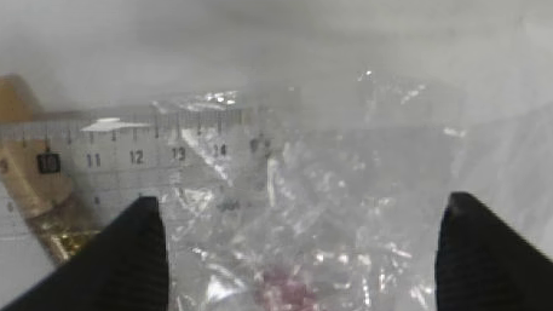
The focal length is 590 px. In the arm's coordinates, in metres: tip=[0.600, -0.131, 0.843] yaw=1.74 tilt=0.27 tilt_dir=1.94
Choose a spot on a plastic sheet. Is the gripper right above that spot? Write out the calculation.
Plastic sheet: at (301, 248)
Going straight down, the gripper lands at: (266, 148)
Offset right in the picture ≈ 0.015 m
Offset up in the picture ≈ -0.047 m
Picture right, in the arm's axes = (cos(yaw), sin(yaw)) = (cos(1.74), sin(1.74)) = (-0.168, 0.986)
Picture up, in the arm's axes = (-sin(yaw), cos(yaw)) = (-0.986, -0.168)
Move = offset right · picture right + offset up · picture up = 0.015 · (-0.168, 0.986) + (-0.047) · (-0.986, -0.168) = (0.044, 0.023) m
New position = tip + move = (0.600, -0.131) + (0.044, 0.023) = (0.644, -0.108) m
Distance to move = √(0.044² + 0.023²) = 0.050 m
Lined up (within 0.02 m)? 0.050 ≥ 0.02, so no
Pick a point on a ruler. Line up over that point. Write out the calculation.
Ruler: at (122, 155)
Going straight down, the gripper lands at: (266, 148)
Offset right in the picture ≈ -0.034 m
Offset up in the picture ≈ 0.000 m
Picture right, in the arm's axes = (cos(yaw), sin(yaw)) = (cos(1.74), sin(1.74)) = (-0.168, 0.986)
Picture up, in the arm's axes = (-sin(yaw), cos(yaw)) = (-0.986, -0.168)
Move = offset right · picture right + offset up · picture up = -0.034 · (-0.168, 0.986) + 0.000 · (-0.986, -0.168) = (0.006, -0.034) m
New position = tip + move = (0.600, -0.131) + (0.006, -0.034) = (0.606, -0.165) m
Distance to move = √(0.006² + (-0.034)²) = 0.035 m
Already lined up (within 0.02 m)? 0.035 ≥ 0.02, so no
